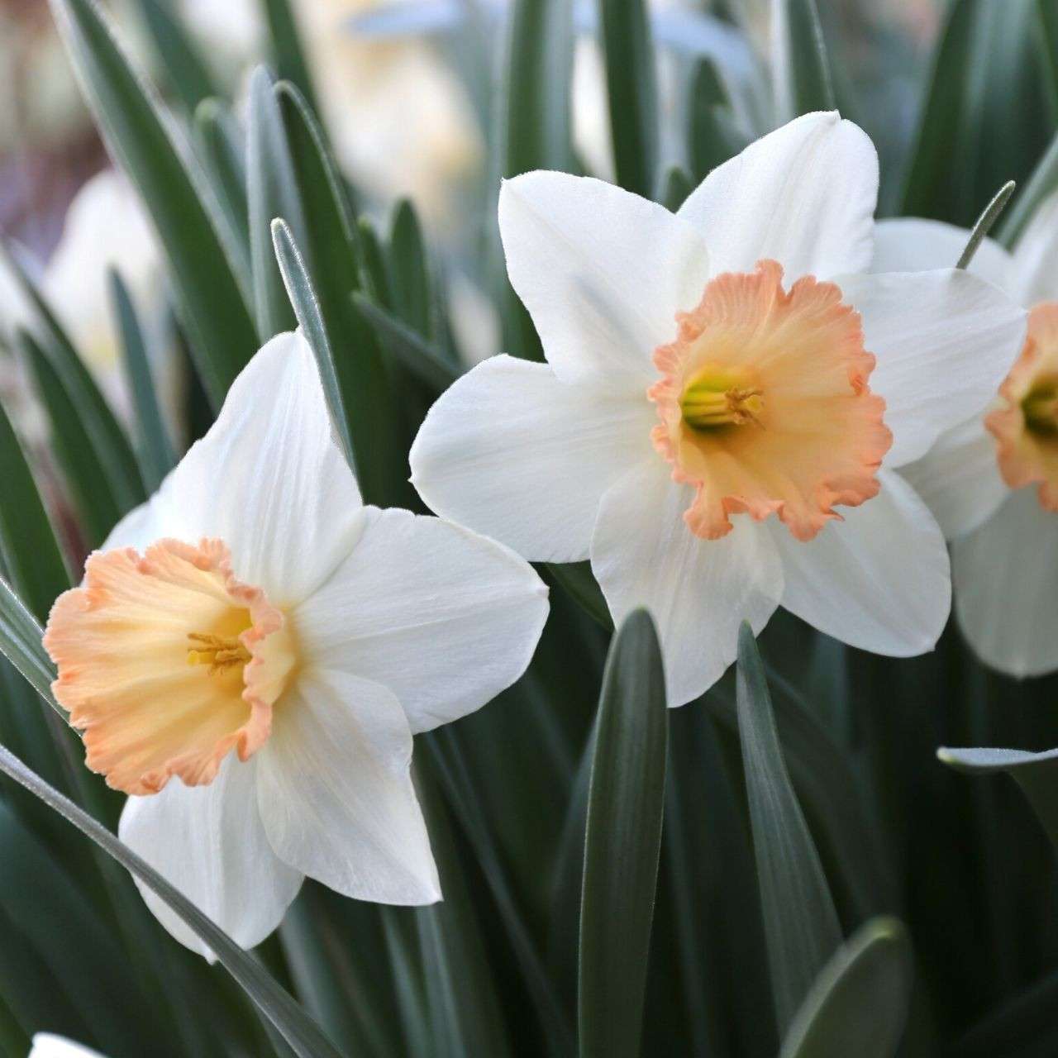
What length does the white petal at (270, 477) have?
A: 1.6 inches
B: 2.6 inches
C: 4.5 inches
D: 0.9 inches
A
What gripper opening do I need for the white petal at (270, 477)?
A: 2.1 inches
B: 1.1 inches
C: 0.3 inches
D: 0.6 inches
B
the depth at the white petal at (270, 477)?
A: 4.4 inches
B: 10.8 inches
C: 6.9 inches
B
